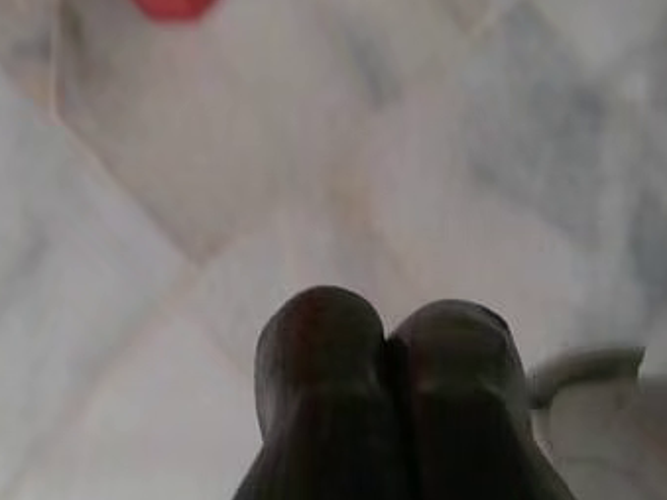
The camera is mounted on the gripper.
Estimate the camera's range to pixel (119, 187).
approx. 64.6 cm
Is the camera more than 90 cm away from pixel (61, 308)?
no
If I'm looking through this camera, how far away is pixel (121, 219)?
approx. 64.5 cm
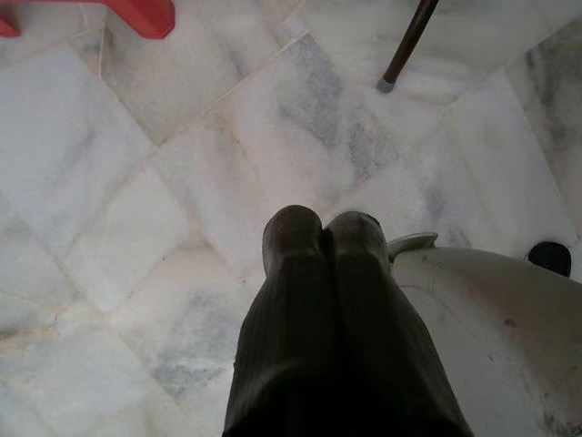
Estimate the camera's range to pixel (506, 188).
approx. 62.4 cm
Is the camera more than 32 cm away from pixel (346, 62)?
yes
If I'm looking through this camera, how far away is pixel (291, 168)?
approx. 65.1 cm
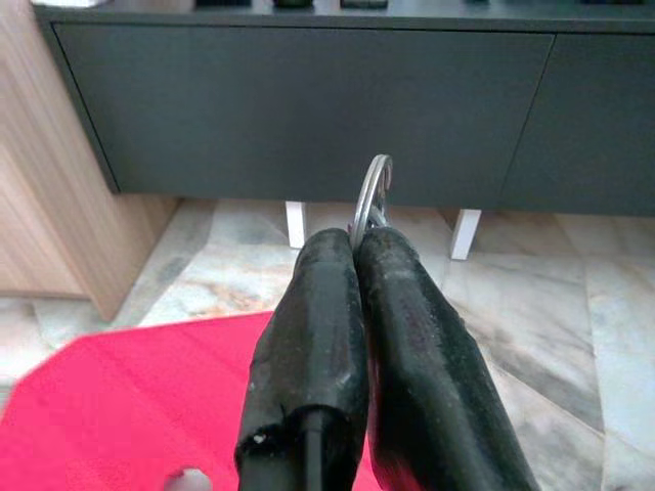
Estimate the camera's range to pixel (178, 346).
approx. 31.9 cm
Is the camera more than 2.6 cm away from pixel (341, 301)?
yes
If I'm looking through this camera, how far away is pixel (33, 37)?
approx. 65.2 cm
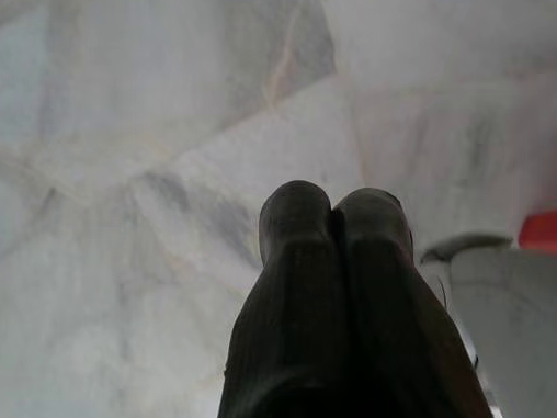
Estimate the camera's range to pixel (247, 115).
approx. 67.1 cm
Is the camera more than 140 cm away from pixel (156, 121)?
no
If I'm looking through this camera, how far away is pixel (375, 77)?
approx. 64.4 cm
